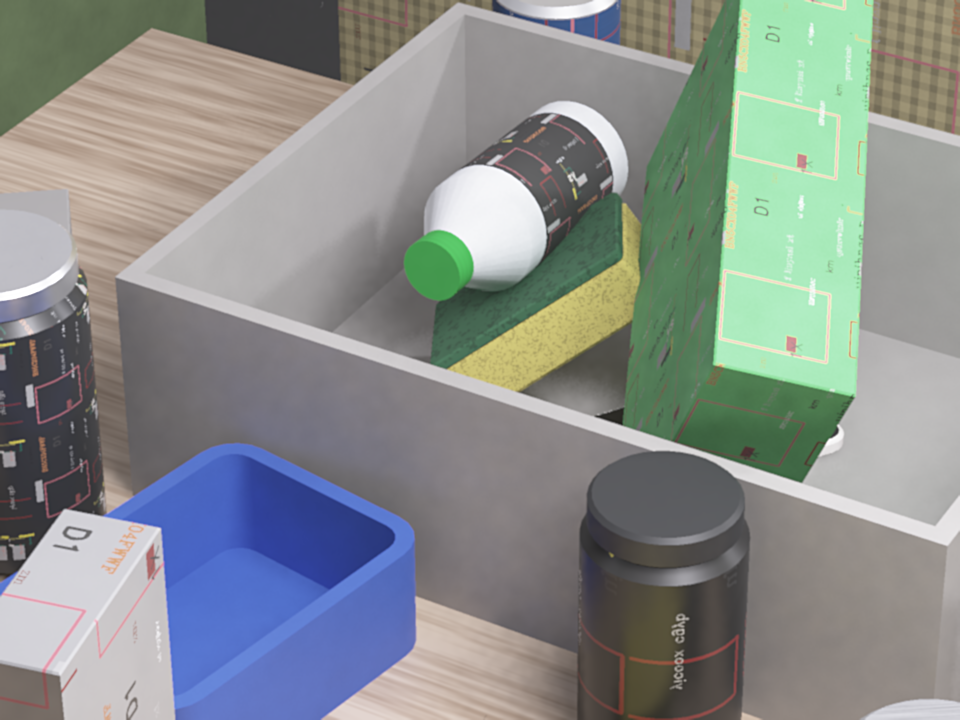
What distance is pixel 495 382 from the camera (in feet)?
5.11

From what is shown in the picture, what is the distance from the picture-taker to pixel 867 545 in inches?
52.16

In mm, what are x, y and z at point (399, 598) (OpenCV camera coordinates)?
(-34, 102, 1418)

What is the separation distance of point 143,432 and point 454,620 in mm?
173

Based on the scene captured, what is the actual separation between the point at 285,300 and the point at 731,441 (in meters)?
0.30

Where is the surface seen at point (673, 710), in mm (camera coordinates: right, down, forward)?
(78, 141, 1337)

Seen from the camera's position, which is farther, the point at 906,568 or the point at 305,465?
the point at 305,465

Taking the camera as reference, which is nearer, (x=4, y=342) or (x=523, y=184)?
(x=4, y=342)

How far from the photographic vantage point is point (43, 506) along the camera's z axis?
1.47m

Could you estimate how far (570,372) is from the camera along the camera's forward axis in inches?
63.63

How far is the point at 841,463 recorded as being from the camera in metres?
1.55

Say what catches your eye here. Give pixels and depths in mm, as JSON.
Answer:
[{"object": "box", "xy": [756, 239], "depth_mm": 1372}, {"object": "sponge", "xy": [546, 305], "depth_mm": 1540}]

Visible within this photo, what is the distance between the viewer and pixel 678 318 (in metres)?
1.42

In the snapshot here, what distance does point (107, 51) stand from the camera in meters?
3.29

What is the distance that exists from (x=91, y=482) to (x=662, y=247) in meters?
0.28

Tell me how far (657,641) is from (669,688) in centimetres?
2.5

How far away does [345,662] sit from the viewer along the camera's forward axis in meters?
1.40

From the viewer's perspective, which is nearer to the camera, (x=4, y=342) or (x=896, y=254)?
(x=4, y=342)
